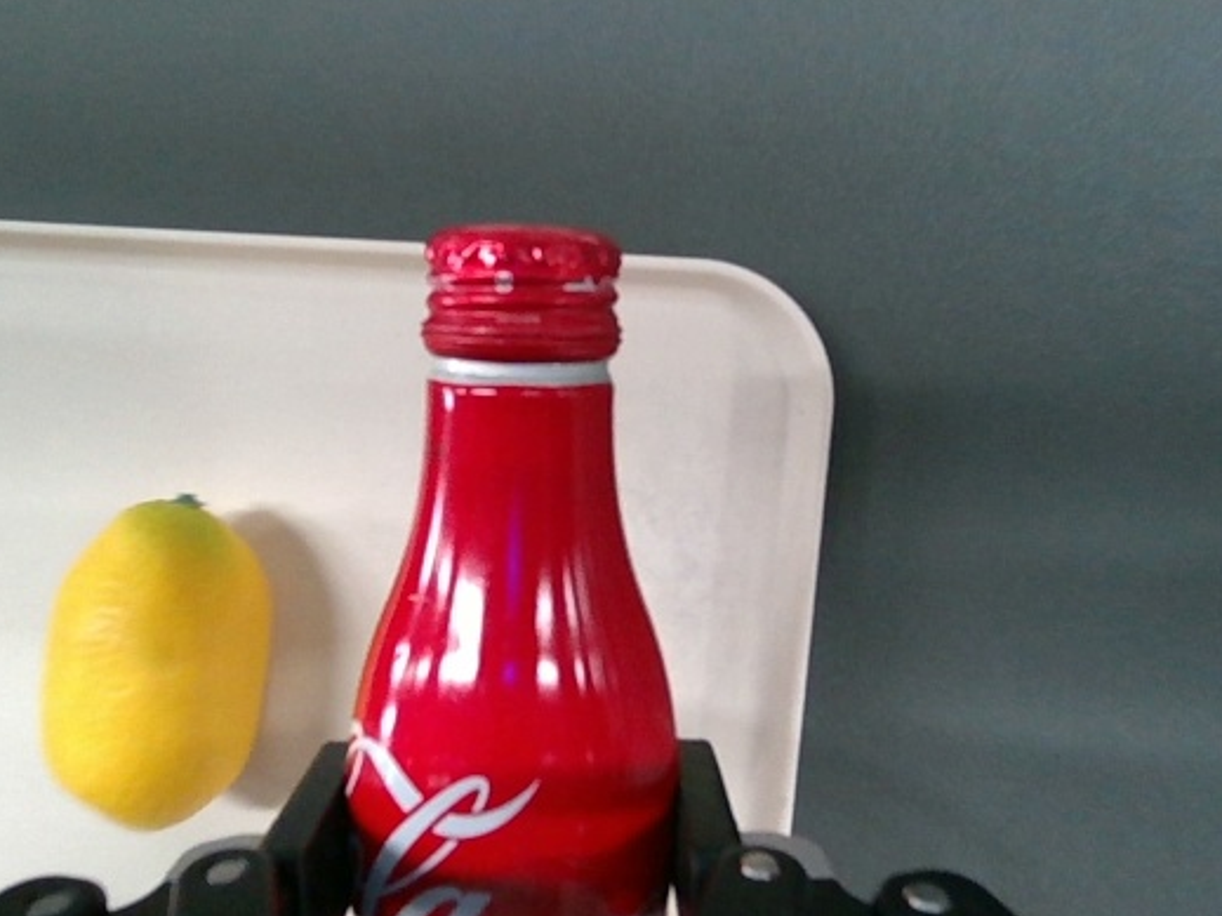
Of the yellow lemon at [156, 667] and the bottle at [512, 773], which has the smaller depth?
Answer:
bottle
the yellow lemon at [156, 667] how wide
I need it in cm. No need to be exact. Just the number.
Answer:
5
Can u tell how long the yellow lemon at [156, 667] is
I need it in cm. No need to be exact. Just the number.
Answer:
8
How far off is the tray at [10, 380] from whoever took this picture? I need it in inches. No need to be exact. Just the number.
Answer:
11
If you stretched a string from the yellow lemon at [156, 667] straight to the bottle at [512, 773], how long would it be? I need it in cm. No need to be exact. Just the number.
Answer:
12
